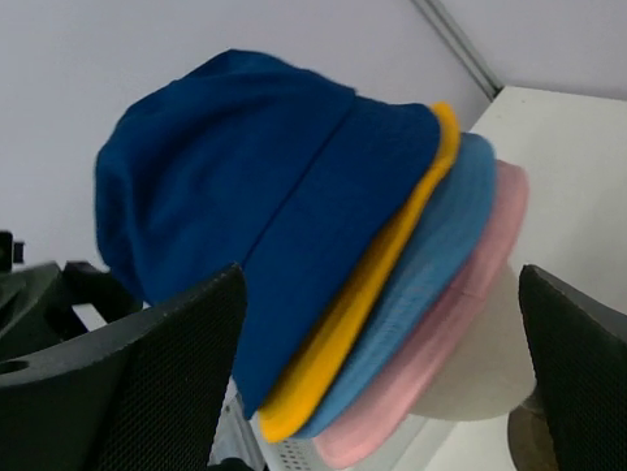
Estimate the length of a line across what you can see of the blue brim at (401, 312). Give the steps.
Actual size ~ 14.6 cm
Edges: (348, 408), (492, 149)
Size in the image = sqrt((492 - 348)**2 + (408 - 149)**2) = 296 px
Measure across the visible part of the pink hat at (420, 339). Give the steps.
Actual size ~ 18.1 cm
Edges: (335, 468), (526, 182)
Size in the image = sqrt((526 - 335)**2 + (468 - 182)**2) = 344 px
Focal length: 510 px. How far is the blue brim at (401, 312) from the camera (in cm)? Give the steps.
Distance = focal length * actual size / size in the image = 510 * 14.6 / 296 = 25.2 cm
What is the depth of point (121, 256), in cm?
29.4
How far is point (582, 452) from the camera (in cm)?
10.3
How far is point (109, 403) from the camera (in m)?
0.077
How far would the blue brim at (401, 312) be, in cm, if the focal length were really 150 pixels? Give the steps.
Distance = focal length * actual size / size in the image = 150 * 14.6 / 296 = 7.4 cm
